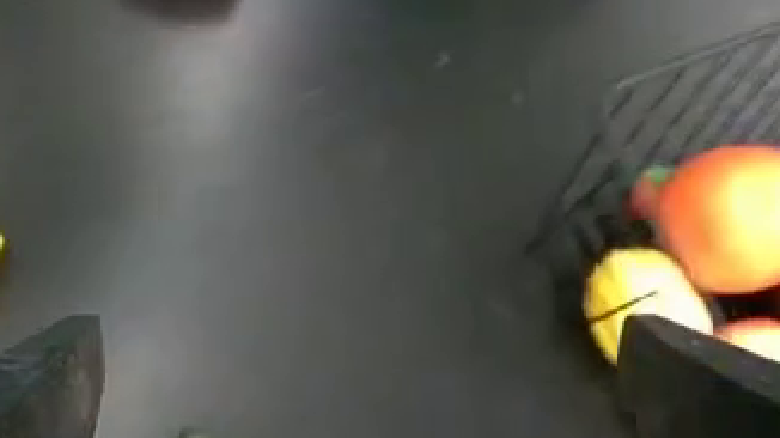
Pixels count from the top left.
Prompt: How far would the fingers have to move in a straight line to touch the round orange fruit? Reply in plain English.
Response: Straight-line range from the fingertips to the round orange fruit: 32.1 cm.

